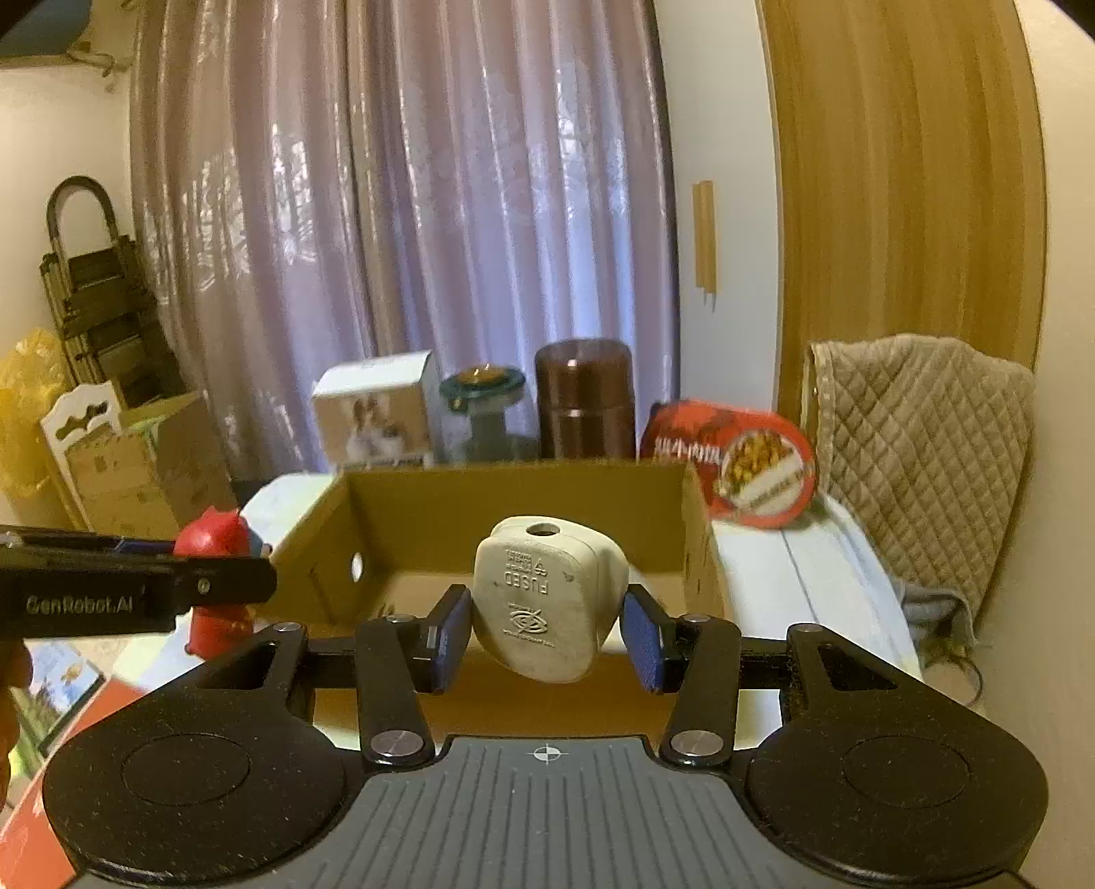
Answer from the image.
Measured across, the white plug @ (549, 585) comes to 0.04 meters.
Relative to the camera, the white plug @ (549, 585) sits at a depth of 0.13 meters.
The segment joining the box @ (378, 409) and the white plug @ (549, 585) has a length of 0.47 meters.
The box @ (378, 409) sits 0.54 meters from the camera.
